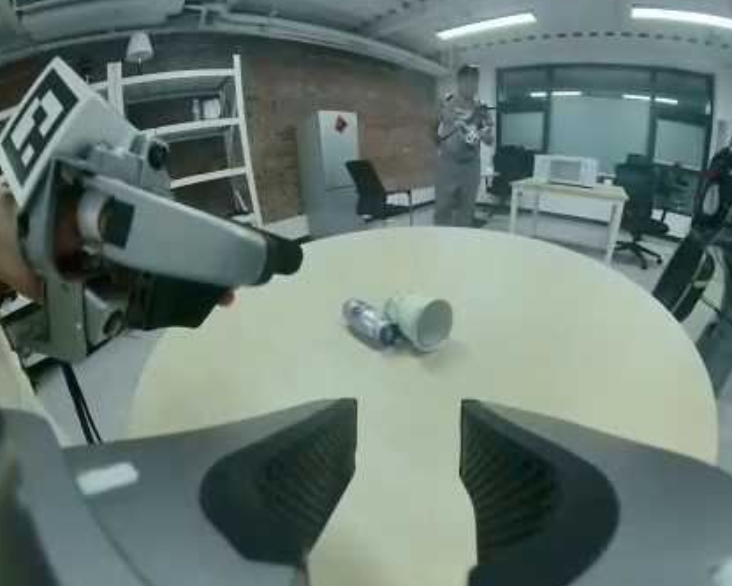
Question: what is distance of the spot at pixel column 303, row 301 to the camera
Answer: about 51.9 cm

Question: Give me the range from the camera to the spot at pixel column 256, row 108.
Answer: about 253.2 cm

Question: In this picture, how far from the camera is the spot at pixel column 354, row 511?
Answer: about 19.5 cm

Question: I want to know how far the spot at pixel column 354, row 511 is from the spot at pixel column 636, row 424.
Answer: about 30.0 cm

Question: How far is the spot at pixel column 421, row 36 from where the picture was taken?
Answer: about 294.0 cm

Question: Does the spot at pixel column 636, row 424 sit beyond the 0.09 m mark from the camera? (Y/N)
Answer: Y

